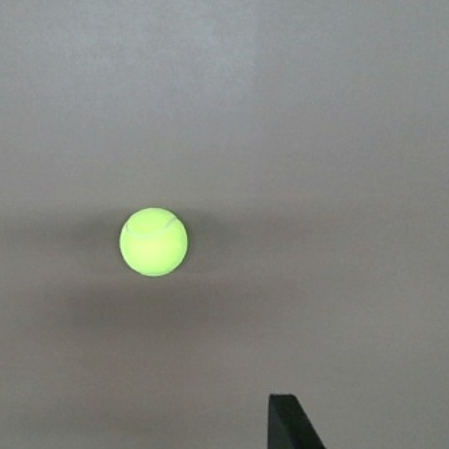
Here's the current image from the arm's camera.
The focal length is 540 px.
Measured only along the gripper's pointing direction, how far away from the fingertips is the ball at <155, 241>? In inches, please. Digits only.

13

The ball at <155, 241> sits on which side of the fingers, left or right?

right

